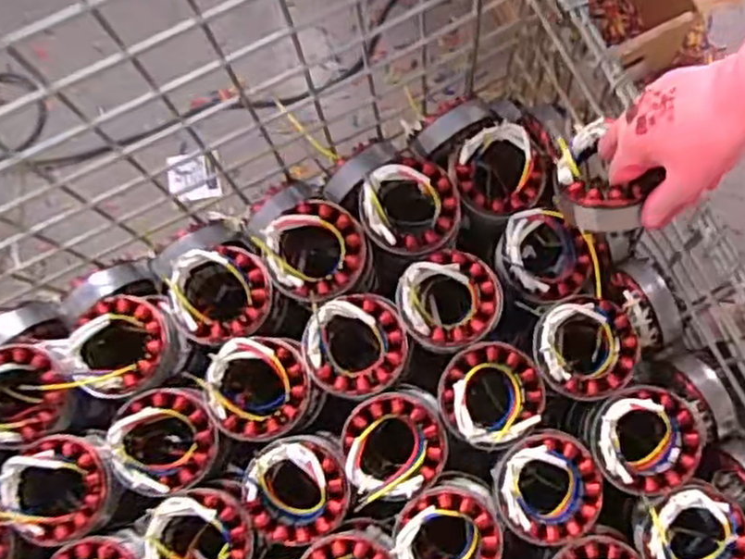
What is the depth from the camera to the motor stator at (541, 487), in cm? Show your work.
Opposite edges: (548, 429), (548, 547)
Physical size across the line of sight ≈ 9.7 cm
Size in the image = 547 − 429 = 118 px
Focal length ≈ 730 px
Distance from the camera = focal length × physical size ÷ size in the image = 730 × 9.7 ÷ 118 = 60.0 cm
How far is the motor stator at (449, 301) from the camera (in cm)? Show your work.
Opposite edges: (403, 321), (498, 278)
Physical size across the line of sight ≈ 8.9 cm
Size in the image = √((498 − 403)² + (321 − 278)²) = 104 px
Distance from the camera = focal length × physical size ÷ size in the image = 730 × 8.9 ÷ 104 = 62.5 cm
